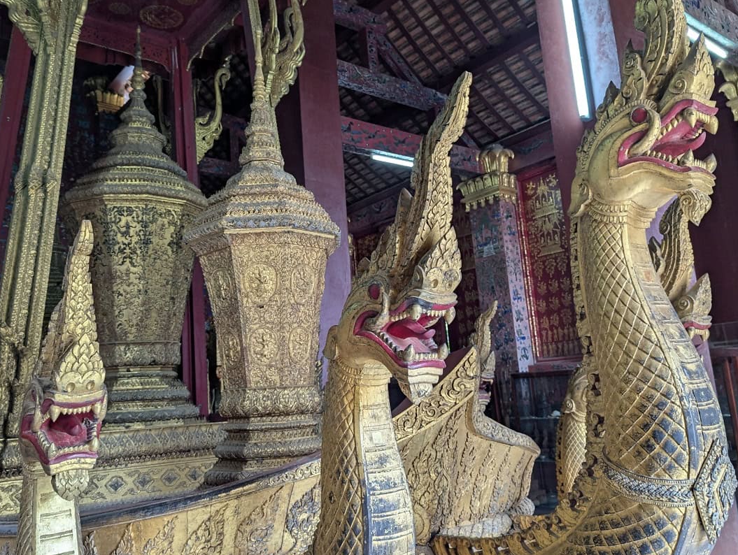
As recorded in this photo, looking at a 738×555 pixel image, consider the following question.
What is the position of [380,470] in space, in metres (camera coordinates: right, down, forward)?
(0.02, 0.41, 1.31)

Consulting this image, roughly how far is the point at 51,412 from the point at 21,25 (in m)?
1.95

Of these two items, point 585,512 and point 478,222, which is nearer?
point 585,512

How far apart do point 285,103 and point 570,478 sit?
3269 millimetres

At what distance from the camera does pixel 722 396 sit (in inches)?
151

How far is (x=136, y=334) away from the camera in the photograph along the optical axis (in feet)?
8.93

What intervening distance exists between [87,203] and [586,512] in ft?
7.87

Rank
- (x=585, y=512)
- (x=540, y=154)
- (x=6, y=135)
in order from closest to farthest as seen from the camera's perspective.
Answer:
(x=585, y=512) < (x=6, y=135) < (x=540, y=154)

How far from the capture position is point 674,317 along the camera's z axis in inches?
61.7

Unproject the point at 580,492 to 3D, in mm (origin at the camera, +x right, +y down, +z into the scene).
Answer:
(506, 516, 1517)

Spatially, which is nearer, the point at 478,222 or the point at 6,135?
the point at 6,135

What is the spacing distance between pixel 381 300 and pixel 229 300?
4.01ft

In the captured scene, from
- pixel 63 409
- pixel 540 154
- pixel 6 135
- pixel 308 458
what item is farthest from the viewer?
pixel 540 154

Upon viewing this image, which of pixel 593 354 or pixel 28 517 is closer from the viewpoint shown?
pixel 28 517

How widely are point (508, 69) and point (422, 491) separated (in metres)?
5.22

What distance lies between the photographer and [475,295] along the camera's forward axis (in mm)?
7825

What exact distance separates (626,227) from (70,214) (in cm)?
244

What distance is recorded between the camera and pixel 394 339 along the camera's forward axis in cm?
117

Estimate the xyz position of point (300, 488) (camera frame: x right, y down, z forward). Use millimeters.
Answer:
(-218, 663, 1930)

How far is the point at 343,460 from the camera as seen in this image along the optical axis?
133 centimetres

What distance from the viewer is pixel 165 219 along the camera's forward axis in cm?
285

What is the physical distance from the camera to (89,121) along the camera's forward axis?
4.24m

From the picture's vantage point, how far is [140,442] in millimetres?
2414
